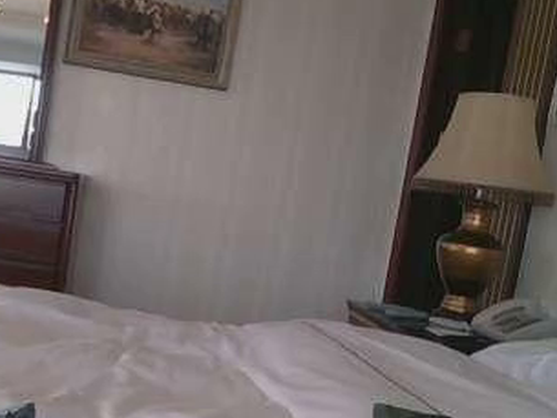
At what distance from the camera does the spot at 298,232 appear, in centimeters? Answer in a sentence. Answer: The estimated depth of the spot at 298,232 from the camera is 365cm.
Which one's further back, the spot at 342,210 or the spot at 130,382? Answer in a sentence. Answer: Comparing the spot at 130,382 and the spot at 342,210, the more distant object is the spot at 342,210.
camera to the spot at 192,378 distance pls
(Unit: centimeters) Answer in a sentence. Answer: The spot at 192,378 has a depth from the camera of 107cm.
